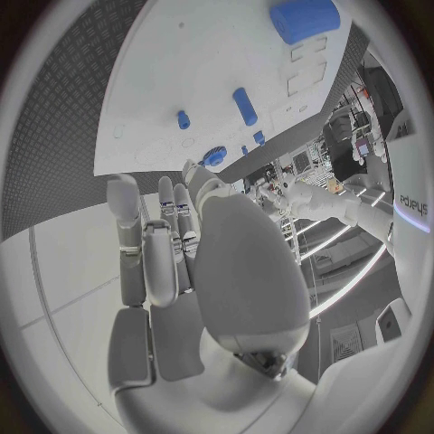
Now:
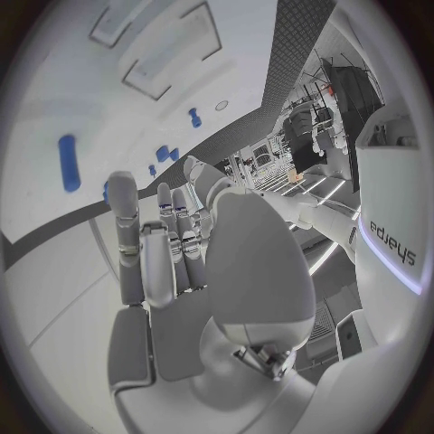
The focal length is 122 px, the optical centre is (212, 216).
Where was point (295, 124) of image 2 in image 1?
[334, 129]
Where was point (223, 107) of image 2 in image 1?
[301, 110]
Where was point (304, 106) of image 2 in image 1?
[343, 110]
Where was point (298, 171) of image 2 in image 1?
[338, 181]
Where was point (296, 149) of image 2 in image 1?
[335, 157]
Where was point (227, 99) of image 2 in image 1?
[305, 105]
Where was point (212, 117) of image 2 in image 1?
[292, 116]
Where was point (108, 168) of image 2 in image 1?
[220, 136]
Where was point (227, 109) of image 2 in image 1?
[302, 113]
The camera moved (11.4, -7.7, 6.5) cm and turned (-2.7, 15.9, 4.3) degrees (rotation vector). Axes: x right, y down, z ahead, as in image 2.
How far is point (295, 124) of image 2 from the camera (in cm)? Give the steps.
Same point in image 1: (334, 129)
Lens distortion: too large to triangulate
Depth by eye ~ 142.7 cm
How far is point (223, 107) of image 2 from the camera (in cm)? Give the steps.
Same point in image 1: (301, 110)
Lens distortion: too large to triangulate
Depth by eye ~ 17.1 cm
